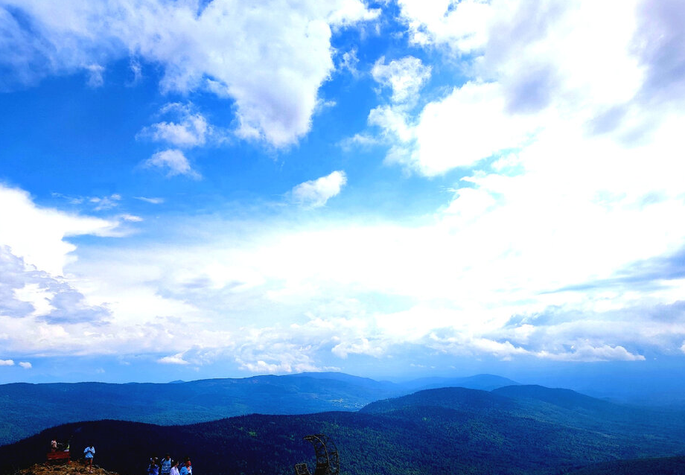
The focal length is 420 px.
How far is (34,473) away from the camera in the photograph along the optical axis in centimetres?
2546

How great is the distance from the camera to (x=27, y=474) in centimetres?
2546

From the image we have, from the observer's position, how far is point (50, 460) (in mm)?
28771

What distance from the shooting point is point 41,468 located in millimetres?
26580
